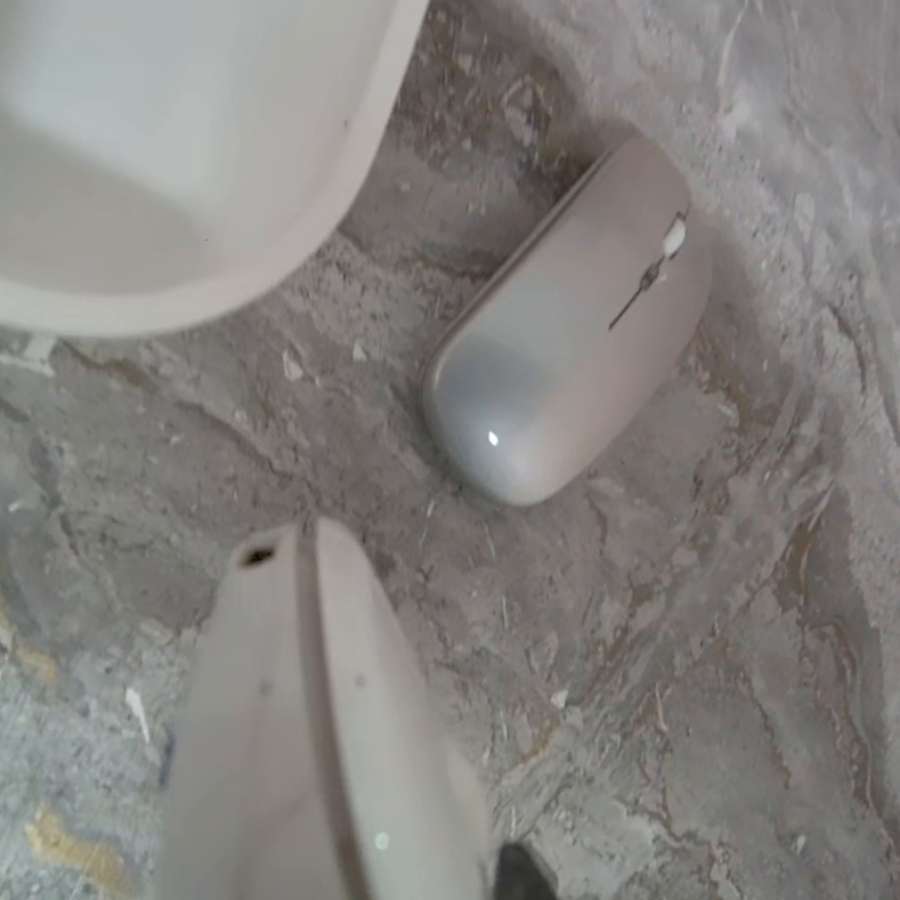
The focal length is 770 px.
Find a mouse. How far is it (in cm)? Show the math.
Position in the image: (566, 340)
Opposite edges: (456, 469), (689, 203)
Apparent span = √((689 − 456)² + (469 − 203)²) = 354 px
Real span ≈ 10.3 cm
Distance = focal length × real span ÷ apparent span = 770 × 10.3 ÷ 354 = 22.4 cm
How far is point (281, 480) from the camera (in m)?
0.20
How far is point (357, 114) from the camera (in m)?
0.13
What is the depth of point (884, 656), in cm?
32.4
